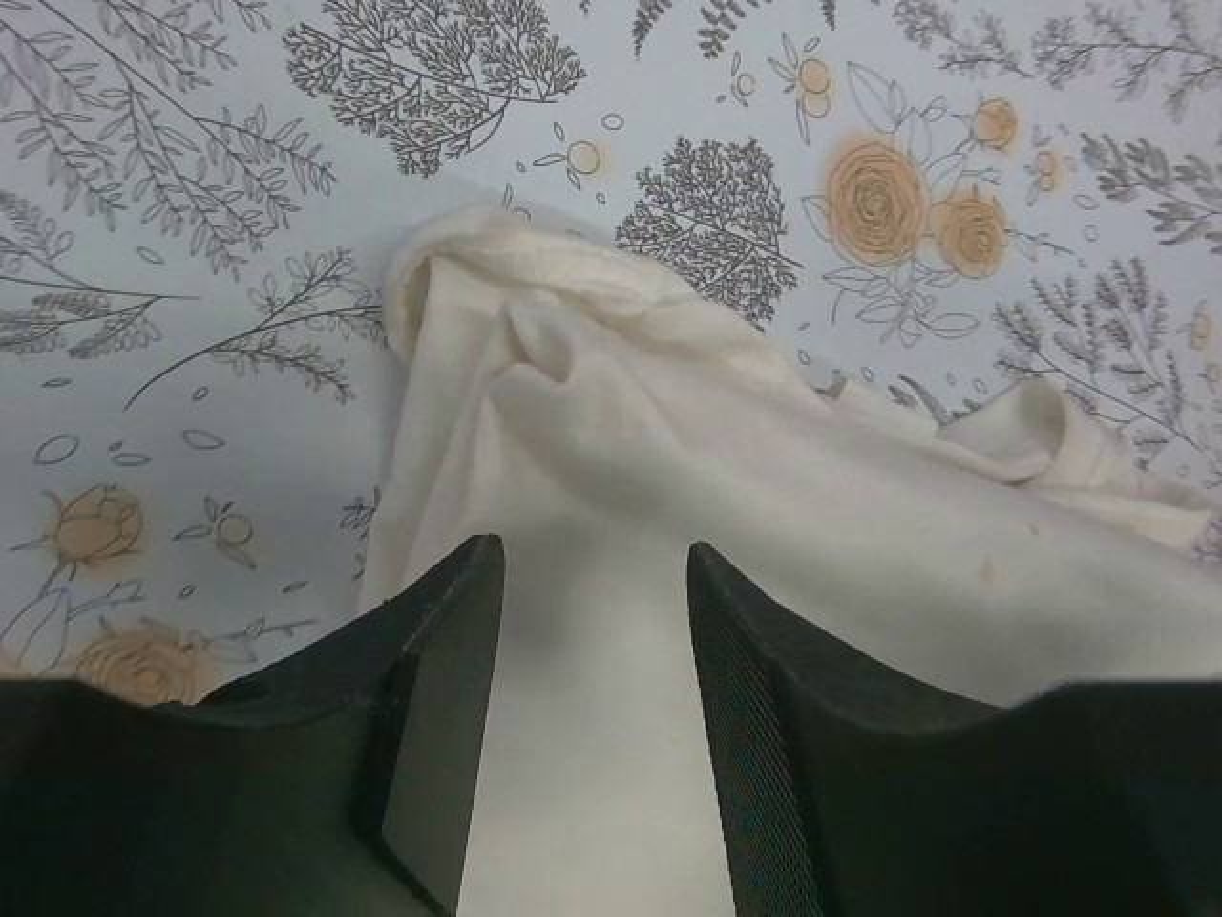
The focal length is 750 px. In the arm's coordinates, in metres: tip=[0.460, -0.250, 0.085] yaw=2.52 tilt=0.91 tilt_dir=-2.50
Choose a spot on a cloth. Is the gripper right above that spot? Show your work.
Cloth: pixel (600, 419)
Spot straight below the gripper: (546, 538)
Gap right in the picture ≈ 0.009 m
Gap up in the picture ≈ 0.027 m
Picture right, in the arm's axes = (cos(yaw), sin(yaw)) = (cos(2.52), sin(2.52)) = (-0.813, 0.582)
Picture up, in the arm's axes = (-sin(yaw), cos(yaw)) = (-0.582, -0.813)
Move = gap right × picture right + gap up × picture up = 0.009 × (-0.813, 0.582) + 0.027 × (-0.582, -0.813) = (-0.023, -0.017) m
Target = tip + move = (0.460, -0.250) + (-0.023, -0.017) = (0.437, -0.267) m
Distance to move = √((-0.023)² + (-0.017)²) = 0.029 m
Lined up (within 0.02 m)? 0.029 ≥ 0.02, so no
